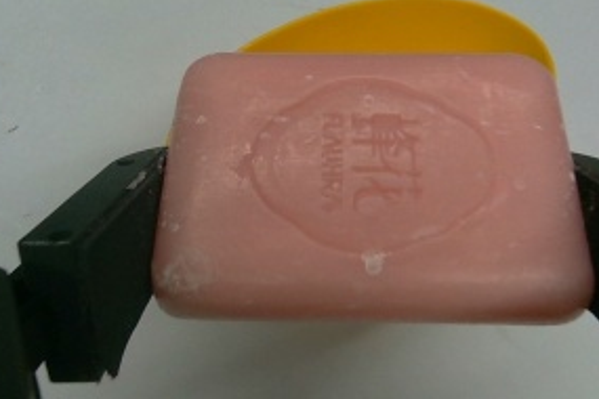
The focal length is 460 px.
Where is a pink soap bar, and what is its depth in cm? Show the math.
Pixel: (370, 200)
Endpoints: (164, 189), (574, 189)
Size in the image = 574 - 164 = 410 px
Actual size ≈ 7.3 cm
Depth = focal length × actual size / size in the image = 460 × 7.3 / 410 = 8.2 cm
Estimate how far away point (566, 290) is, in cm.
7.4
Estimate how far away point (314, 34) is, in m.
0.155
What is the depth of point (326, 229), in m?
0.076
